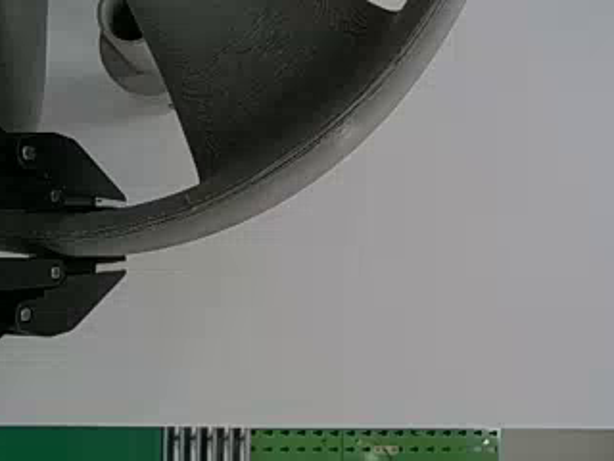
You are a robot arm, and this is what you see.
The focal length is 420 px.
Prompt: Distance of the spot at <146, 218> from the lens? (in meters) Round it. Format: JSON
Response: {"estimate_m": 0.12}

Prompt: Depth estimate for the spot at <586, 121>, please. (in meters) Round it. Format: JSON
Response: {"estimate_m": 0.38}

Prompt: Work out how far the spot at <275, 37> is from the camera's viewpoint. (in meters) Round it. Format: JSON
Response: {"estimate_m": 0.14}

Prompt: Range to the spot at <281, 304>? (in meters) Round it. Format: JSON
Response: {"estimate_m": 0.35}

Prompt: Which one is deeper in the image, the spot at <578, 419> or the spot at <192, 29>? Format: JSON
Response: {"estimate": "spot at <578, 419>"}

